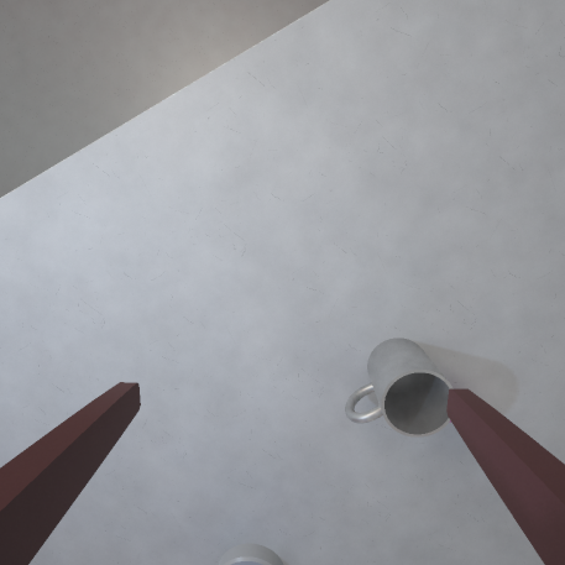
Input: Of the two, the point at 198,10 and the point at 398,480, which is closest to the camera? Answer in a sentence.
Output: The point at 198,10 and the point at 398,480 differ in depth, and the closer of them is the point at 398,480.
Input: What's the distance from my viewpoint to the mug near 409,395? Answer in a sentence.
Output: The mug near 409,395 appears at a camera distance of 371 millimeters.
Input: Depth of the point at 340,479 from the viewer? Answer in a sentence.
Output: In this image, the depth of the point at 340,479 is roughly 415 millimeters.
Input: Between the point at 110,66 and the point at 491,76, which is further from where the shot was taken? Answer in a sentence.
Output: For the point at 491,76 versus the point at 110,66, the deeper object is the point at 110,66.
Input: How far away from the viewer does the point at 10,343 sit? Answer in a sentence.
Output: The point at 10,343 is at a depth of 416 millimeters.
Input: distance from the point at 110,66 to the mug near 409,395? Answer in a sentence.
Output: The 3D distance between the point at 110,66 and the mug near 409,395 comes to 1310 millimeters.
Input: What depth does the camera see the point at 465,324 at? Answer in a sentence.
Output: Measured from the camera, the point at 465,324 is 361 millimeters away.
